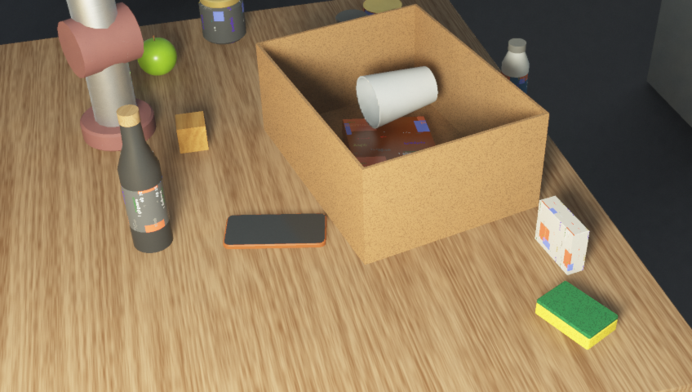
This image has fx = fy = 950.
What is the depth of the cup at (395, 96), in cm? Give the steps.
True span ≈ 13.5 cm
Opposite edges: (359, 103), (437, 90)
Span in the image = √((437 - 359)² + (103 - 90)²) = 79 px
Depth = focal length · true span / span in the image = 950 · 13.5 / 79 = 162.3 cm
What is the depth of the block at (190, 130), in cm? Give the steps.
True span ≈ 6.7 cm
Opposite edges: (188, 112), (194, 151)
Span in the image = √((194 - 188)² + (151 - 112)²) = 39 px
Depth = focal length · true span / span in the image = 950 · 6.7 / 39 = 163.2 cm
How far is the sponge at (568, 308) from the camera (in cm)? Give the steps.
True span ≈ 9.6 cm
Opposite edges: (546, 293), (606, 335)
Span in the image = √((606 - 546)² + (335 - 293)²) = 73 px
Depth = focal length · true span / span in the image = 950 · 9.6 / 73 = 124.9 cm
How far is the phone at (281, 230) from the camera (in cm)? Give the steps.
True span ≈ 15.3 cm
Opposite edges: (224, 232), (325, 230)
Span in the image = √((325 - 224)² + (232 - 230)²) = 101 px
Depth = focal length · true span / span in the image = 950 · 15.3 / 101 = 143.9 cm
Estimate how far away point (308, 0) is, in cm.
416.5
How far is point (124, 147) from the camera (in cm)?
132.4
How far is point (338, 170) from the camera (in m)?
1.37
